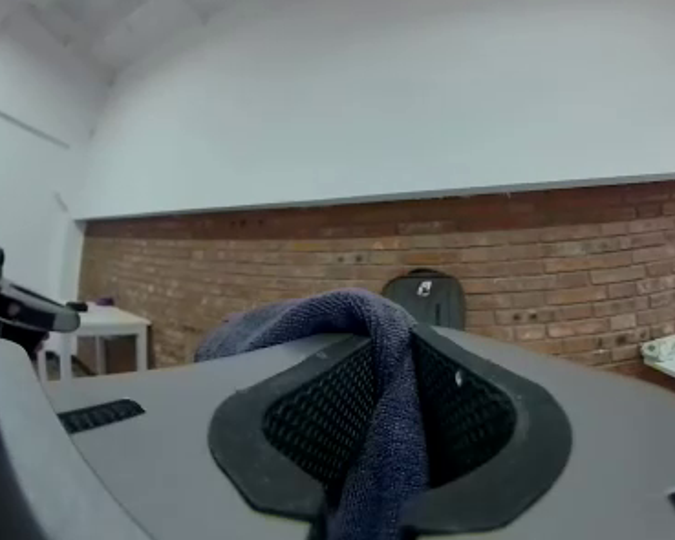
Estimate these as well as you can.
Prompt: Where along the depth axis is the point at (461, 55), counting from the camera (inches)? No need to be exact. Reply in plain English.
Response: Depth: 32 inches.

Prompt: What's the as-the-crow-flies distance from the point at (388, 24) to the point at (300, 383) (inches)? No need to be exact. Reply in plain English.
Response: Approximately 58 inches.

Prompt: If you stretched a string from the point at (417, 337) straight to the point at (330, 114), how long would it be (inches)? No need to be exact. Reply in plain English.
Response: My estimate is 46 inches.

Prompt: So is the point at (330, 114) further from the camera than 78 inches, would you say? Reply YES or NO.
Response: NO.

